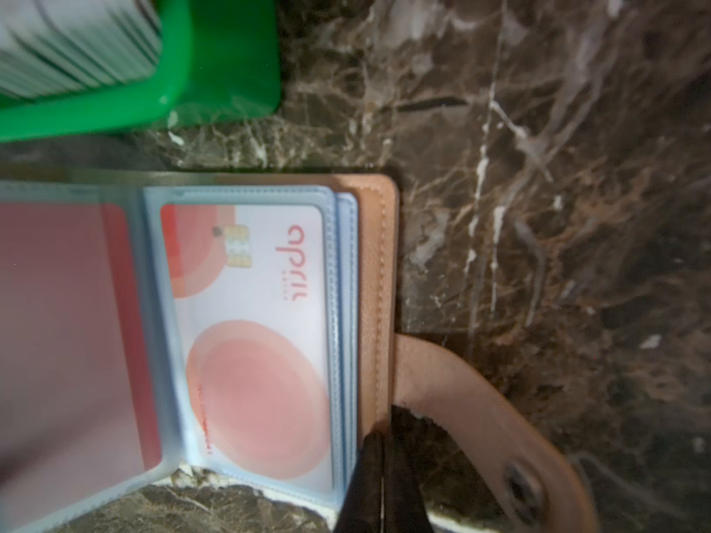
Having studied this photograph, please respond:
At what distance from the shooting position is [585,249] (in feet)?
0.221

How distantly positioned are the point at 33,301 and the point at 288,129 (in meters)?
0.074

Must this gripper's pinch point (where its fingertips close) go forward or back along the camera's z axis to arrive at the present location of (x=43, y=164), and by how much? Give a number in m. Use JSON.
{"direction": "forward", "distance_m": 0.033}

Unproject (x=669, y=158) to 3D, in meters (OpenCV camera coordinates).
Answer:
(0.067, -0.021, 0.059)

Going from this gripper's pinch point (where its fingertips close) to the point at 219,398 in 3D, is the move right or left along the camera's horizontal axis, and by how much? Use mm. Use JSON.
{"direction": "left", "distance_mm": 53}

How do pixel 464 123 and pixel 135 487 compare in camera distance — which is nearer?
pixel 464 123

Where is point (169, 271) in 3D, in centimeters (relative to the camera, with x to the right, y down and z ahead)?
(-5.7, 0.2, 9.8)

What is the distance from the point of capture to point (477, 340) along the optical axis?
3.14 inches

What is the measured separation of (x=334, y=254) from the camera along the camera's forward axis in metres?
0.079

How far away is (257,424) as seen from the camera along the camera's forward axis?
0.325ft

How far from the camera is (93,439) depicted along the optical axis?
0.090 m

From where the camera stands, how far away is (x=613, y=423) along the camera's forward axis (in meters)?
0.071

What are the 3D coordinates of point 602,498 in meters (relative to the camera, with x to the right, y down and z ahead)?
(0.068, 0.059, 0.075)

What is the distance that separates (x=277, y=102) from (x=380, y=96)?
28 mm

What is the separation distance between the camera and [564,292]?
0.231 feet

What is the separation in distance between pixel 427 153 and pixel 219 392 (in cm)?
9.5

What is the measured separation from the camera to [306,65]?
0.273 ft

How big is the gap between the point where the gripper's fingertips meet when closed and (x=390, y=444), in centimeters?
1.2

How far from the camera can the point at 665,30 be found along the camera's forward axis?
5.6 cm

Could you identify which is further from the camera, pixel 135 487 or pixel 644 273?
pixel 135 487

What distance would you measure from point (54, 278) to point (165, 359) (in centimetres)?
3.7

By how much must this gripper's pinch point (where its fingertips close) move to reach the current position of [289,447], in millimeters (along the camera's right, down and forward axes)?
(-29, 1, 3)

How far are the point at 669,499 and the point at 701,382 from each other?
31 mm

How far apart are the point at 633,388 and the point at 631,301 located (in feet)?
0.070

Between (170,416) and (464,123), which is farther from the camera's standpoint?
(170,416)
